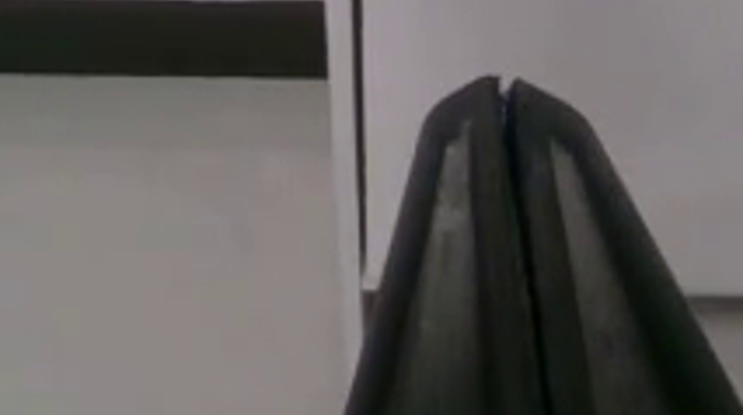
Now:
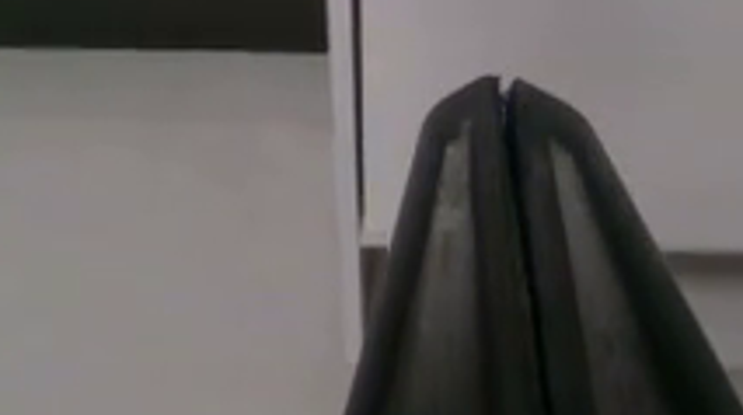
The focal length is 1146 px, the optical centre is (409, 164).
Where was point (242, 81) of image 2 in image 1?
[241, 109]
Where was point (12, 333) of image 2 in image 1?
[5, 371]
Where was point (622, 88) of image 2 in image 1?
[633, 133]
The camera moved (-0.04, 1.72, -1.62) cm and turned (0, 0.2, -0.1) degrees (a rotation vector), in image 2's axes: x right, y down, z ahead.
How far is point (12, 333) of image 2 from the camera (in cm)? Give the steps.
Same point in image 1: (5, 371)
Lens distortion: small
With the camera's turn undone = (5, 371) rotated by (0, -0.2, 0.1) degrees = (0, 371)
Shift in y = 371 - 333 = 38 px
Pixels from centre = 371 - 164 = 207 px
Depth = (focal length * move down - pixels from centre * move ahead) / shift = (1146 * 1.72 - 207 * (-1.62)) / 38 = (1971.12 - (-335.34)) / 38 = 2306.46 / 38 = 60.7 cm
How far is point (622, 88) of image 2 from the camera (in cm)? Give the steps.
Same point in image 1: (633, 133)
Lens distortion: small
With the camera's turn undone = (633, 133) rotated by (0, -0.2, 0.1) degrees = (629, 133)
Shift in y = 133 - 88 = 45 px
Pixels from centre = 133 - 164 = -31 px
Depth = (focal length * move down - pixels from centre * move ahead) / shift = (1146 * 1.72 - (-31) * (-1.62)) / 45 = (1971.12 - 50.22) / 45 = 1920.9 / 45 = 42.7 cm
